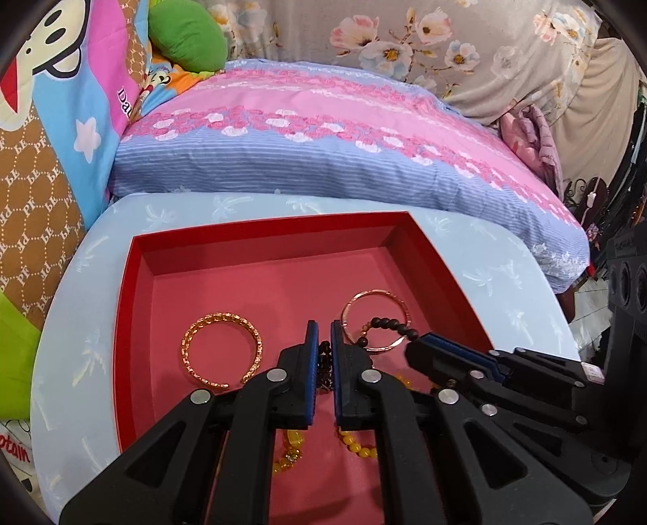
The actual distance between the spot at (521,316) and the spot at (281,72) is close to 34 inches.
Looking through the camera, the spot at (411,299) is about 9 inches away.
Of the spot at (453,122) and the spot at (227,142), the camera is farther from the spot at (453,122).
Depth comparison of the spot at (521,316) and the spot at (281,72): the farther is the spot at (281,72).
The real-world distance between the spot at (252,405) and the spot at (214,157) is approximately 12 inches.
